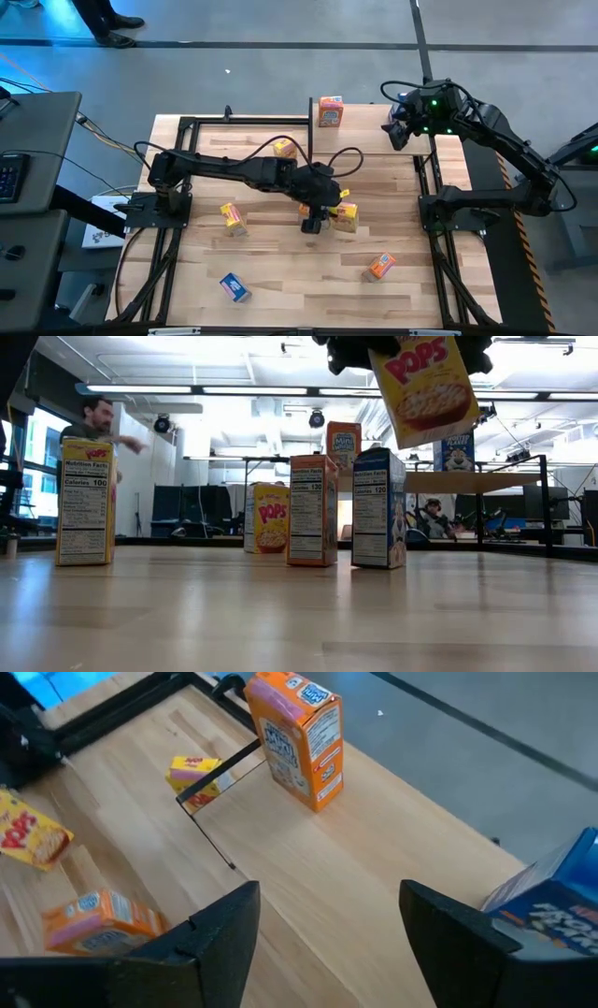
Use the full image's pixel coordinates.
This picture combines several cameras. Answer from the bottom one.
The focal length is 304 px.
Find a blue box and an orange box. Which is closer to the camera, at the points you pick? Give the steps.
Blue box: pixel (551, 896), depth ≈ 16.1 cm
Orange box: pixel (299, 738), depth ≈ 23.2 cm
Compare the depths: 16.1 < 23.2
Closer to the camera: blue box
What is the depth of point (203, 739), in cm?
60.7
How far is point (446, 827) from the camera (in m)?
0.305
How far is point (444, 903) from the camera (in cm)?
8.2
